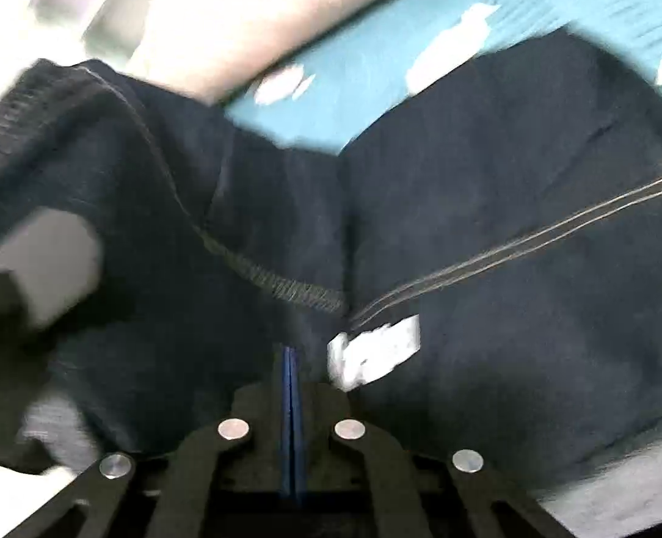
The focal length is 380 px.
Q1. How far is the surface at column 364, row 491 from the surface at column 581, row 282 (cm)?
A1. approximately 13.7 cm

Q2. How far off is the surface at column 581, row 282 from whoever took this picture (cm)?
A2. approximately 14.2 cm

Q3. Looking at this photo, what's the depth of the surface at column 364, row 491 (cm)?
A3. approximately 6.2 cm

Q4. Does the surface at column 579, row 264 appear deeper in the image than the surface at column 323, row 66? (Y/N)
A4. N

Q5. For this photo, is the surface at column 486, row 141 or the surface at column 293, row 494 closer to the camera?
A5. the surface at column 293, row 494

Q6. Work out how far the surface at column 568, row 101 is from the camera's viewpoint. (in cm)
A6. approximately 17.6 cm

